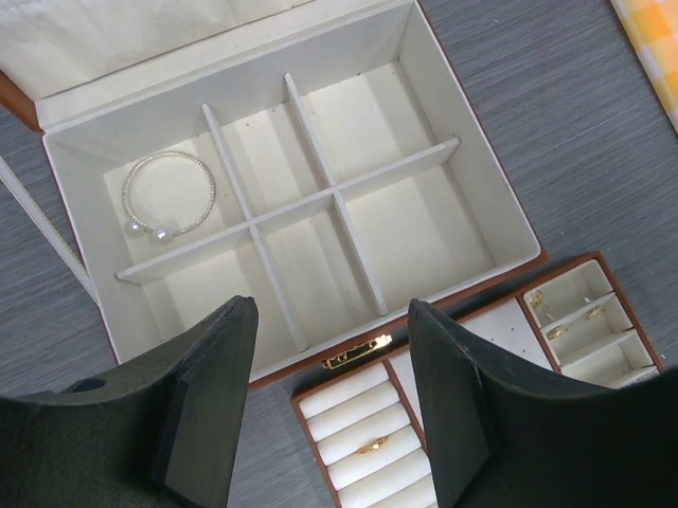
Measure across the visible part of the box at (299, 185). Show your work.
True size ≈ 22.1 cm
Endpoints: (86, 265), (476, 119)
Size in the image = √((476 − 86)² + (265 − 119)²) = 416 px
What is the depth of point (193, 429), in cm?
8.6
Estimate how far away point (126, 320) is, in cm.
22.7
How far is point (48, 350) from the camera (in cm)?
26.3
